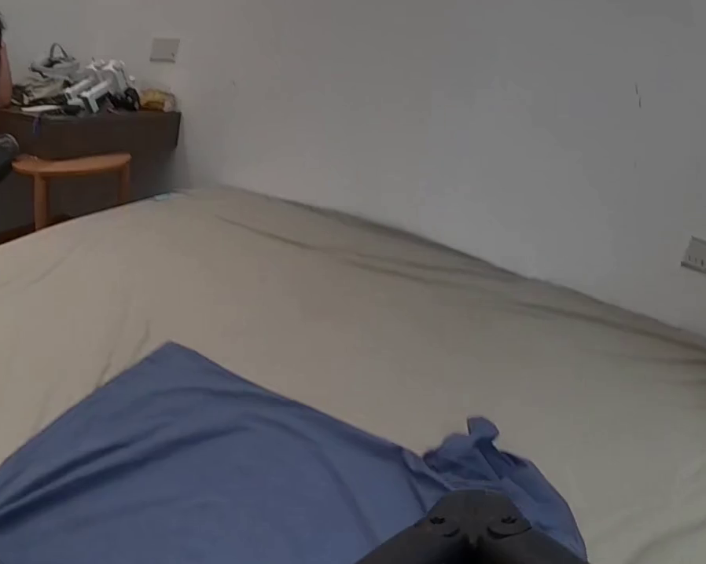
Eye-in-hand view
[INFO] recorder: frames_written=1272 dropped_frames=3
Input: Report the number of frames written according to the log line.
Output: 1272 frames
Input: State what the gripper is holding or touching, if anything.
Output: Possibly touching the blue cloth
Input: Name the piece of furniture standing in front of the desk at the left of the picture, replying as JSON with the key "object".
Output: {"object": "wooden stool"}
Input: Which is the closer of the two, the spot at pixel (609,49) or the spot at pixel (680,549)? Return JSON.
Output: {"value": "spot at pixel (680,549)"}
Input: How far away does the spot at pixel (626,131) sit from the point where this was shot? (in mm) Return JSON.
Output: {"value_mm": 1078}
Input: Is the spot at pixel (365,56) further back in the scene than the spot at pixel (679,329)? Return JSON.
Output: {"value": true}
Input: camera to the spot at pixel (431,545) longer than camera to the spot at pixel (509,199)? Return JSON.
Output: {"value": false}
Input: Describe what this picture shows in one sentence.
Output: A blue cloth lies partly crumpled on a large surface covered with a beige sheet, with a pale wall behind it and a cluttered dark desk and a wooden stool in the far corner.
